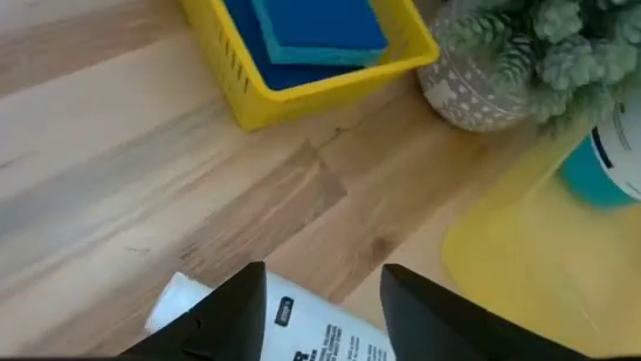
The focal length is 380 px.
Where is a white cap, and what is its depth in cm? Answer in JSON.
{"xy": [186, 292], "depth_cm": 15.6}
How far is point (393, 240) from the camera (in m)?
0.23
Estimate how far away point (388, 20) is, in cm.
21.9
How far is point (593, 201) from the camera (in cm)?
30.0
